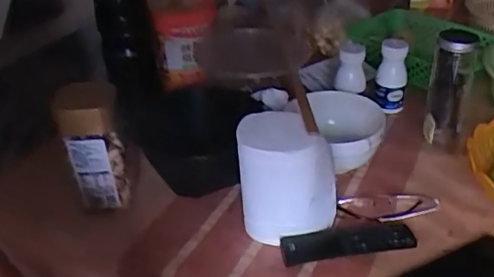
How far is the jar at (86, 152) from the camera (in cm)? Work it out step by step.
Endpoints: (80, 82), (100, 209)
Physical size ≈ 14.7 cm
Size in the image = √((100 − 80)² + (209 − 82)²) = 129 px
Focal length ≈ 540 px
Depth = focal length × physical size ÷ size in the image = 540 × 14.7 ÷ 129 = 61.5 cm
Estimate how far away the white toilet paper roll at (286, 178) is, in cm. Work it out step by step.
Endpoints: (278, 111), (278, 246)
Physical size ≈ 14.8 cm
Size in the image = 246 − 111 = 135 px
Depth = focal length × physical size ÷ size in the image = 540 × 14.8 ÷ 135 = 59.2 cm
